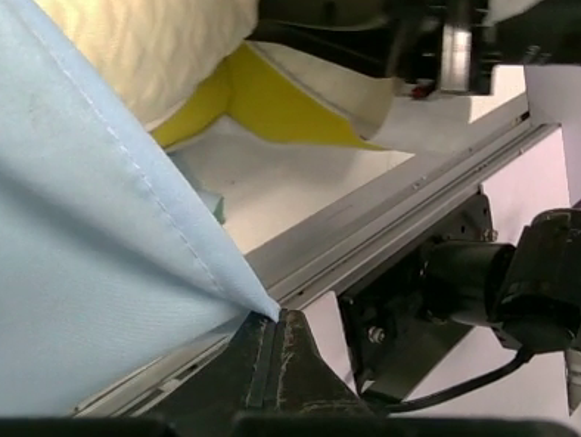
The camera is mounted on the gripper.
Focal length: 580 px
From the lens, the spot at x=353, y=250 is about 39.8 centimeters away.
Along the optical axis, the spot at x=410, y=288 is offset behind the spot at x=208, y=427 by 35.5 centimeters.
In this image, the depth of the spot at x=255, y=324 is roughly 13.0 centimeters.
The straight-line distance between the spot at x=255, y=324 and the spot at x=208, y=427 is 5.6 centimeters.
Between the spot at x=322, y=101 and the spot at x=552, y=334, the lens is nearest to the spot at x=322, y=101.
